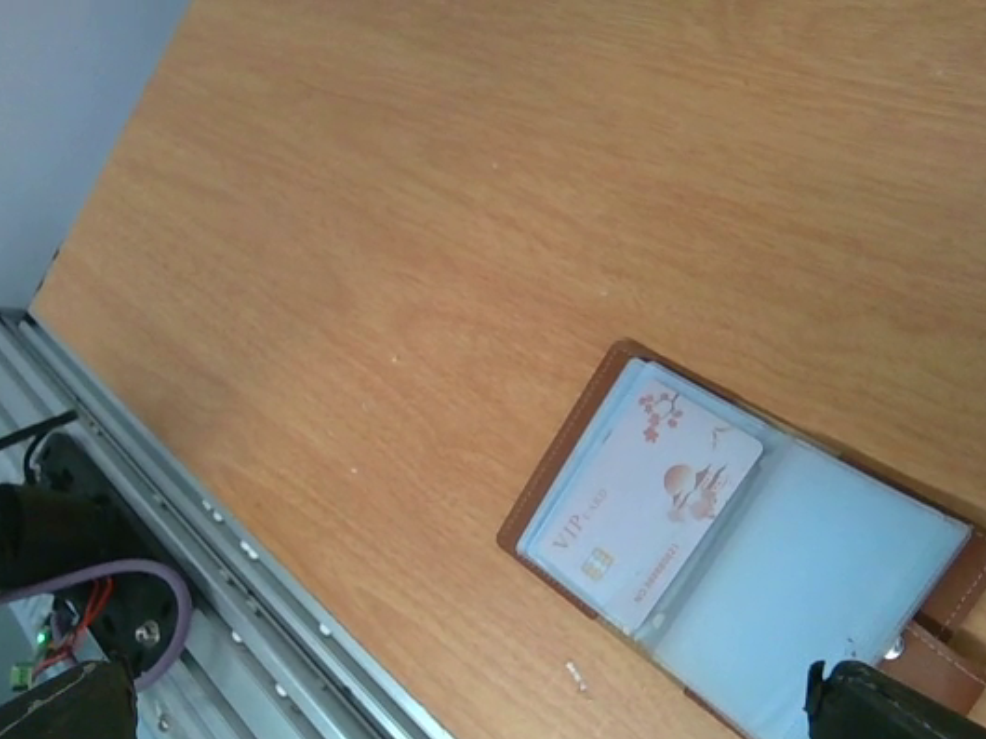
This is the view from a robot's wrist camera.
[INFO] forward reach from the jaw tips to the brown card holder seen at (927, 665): 10.2 centimetres
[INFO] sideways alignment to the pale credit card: right 6.7 centimetres
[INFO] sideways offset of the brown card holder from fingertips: right 14.2 centimetres
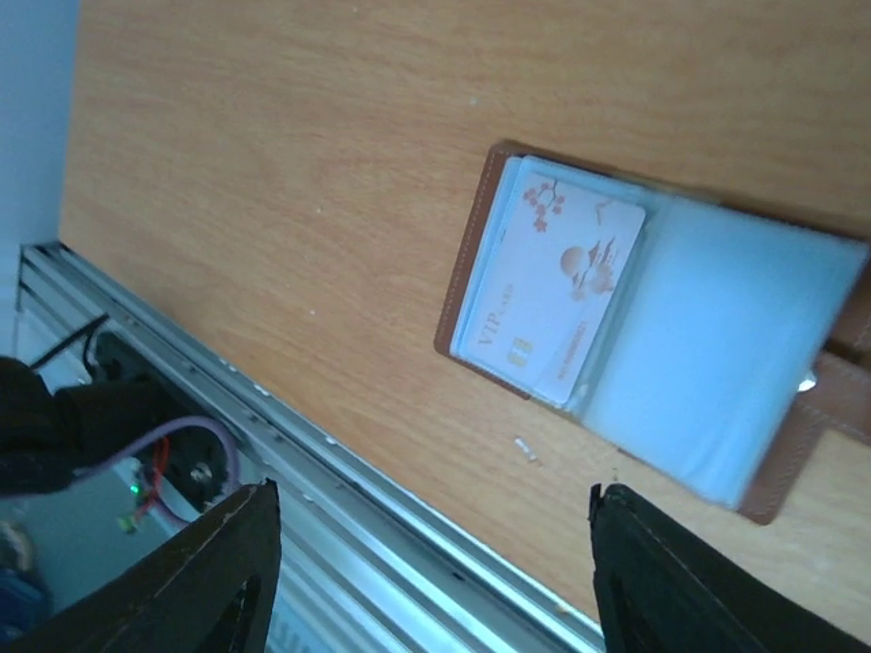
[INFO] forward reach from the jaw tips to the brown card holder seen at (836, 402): 7.0 centimetres
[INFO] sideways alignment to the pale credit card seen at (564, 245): right 5.2 centimetres
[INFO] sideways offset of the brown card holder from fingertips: right 12.7 centimetres
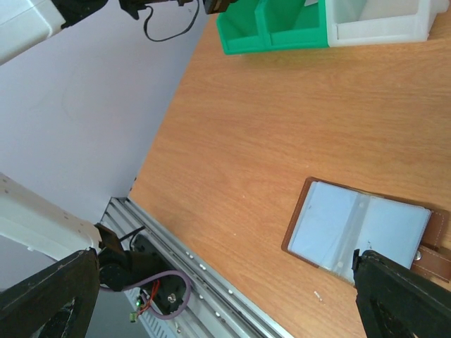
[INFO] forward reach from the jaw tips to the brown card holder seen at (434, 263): 11.5 centimetres
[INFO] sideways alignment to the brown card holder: right 18.8 centimetres
